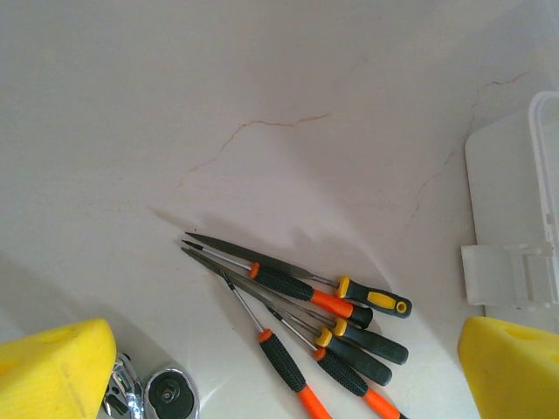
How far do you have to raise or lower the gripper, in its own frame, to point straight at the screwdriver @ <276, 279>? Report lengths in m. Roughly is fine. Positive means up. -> -0.07
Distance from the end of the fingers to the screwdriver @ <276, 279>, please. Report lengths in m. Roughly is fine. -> 0.14
